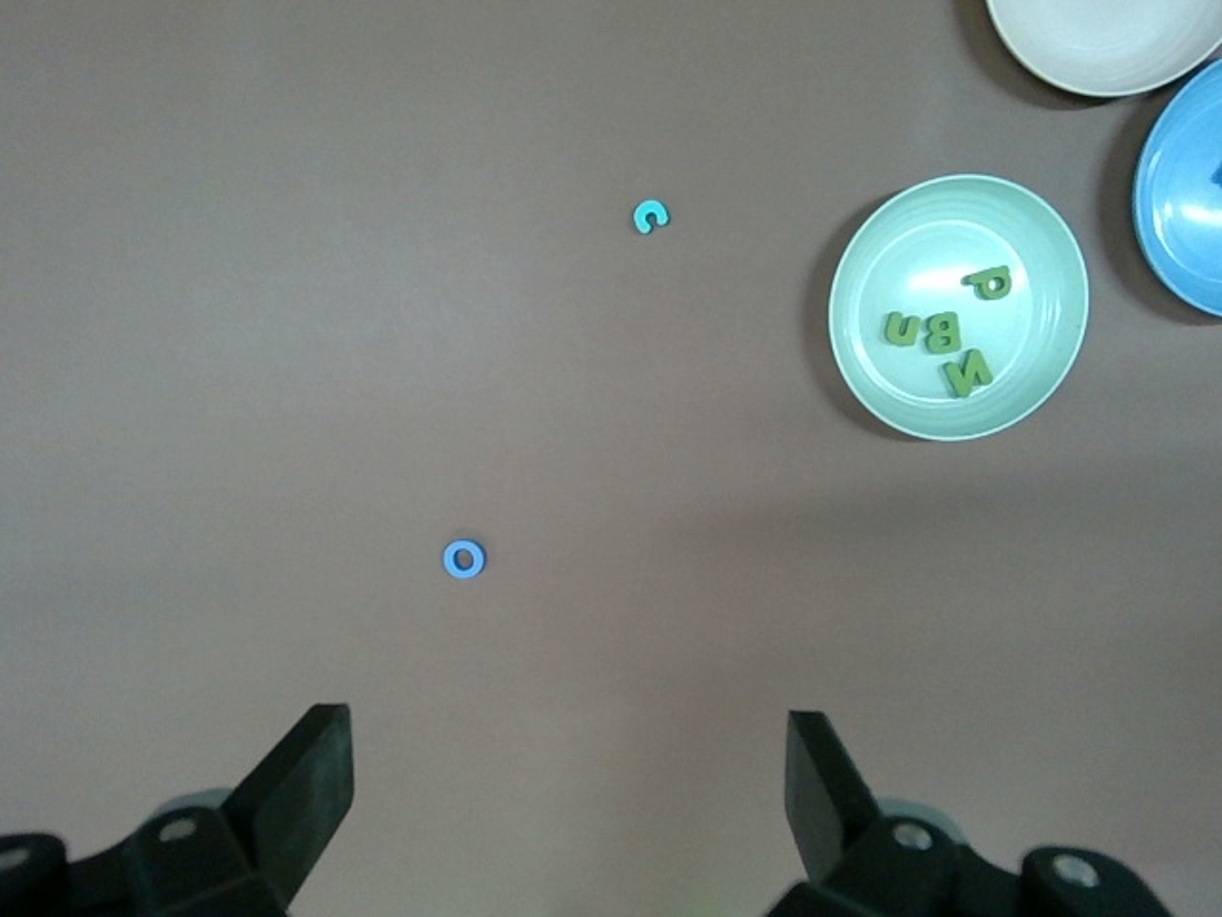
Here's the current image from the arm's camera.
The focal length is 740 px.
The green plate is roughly 196 mm across.
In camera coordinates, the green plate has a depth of 577 mm.
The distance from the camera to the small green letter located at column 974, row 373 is 579 mm.
